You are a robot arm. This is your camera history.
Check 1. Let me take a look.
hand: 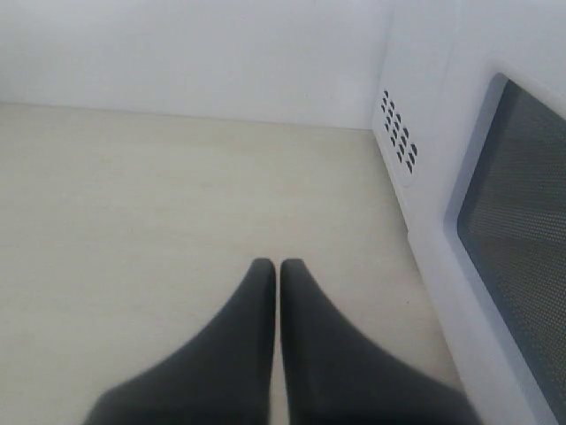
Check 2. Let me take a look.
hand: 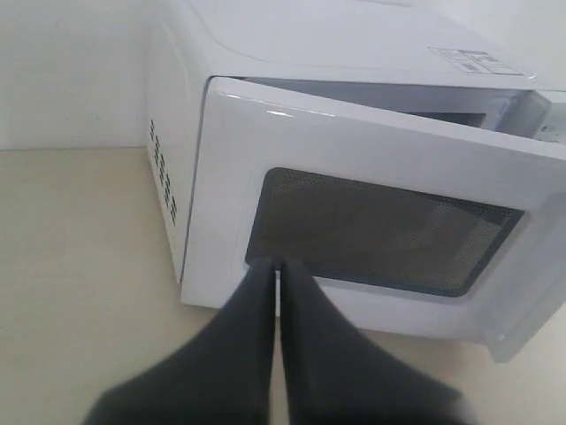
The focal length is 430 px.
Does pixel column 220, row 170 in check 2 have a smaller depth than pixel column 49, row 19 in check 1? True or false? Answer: true
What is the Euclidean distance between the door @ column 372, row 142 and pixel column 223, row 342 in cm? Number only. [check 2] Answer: 27.3
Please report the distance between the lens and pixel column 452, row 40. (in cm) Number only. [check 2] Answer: 55.0
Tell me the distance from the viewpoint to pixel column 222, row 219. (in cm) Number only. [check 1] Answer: 46.7
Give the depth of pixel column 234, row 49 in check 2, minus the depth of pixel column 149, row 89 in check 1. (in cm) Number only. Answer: -29.1
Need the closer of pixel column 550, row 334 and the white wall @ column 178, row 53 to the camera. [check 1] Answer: pixel column 550, row 334
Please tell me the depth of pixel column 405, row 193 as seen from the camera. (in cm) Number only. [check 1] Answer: 45.7
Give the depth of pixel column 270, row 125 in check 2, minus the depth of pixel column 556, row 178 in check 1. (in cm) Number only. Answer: 9.8
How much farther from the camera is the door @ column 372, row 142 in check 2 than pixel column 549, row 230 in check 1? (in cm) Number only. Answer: 9.8
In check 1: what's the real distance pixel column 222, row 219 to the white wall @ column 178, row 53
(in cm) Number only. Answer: 28.9
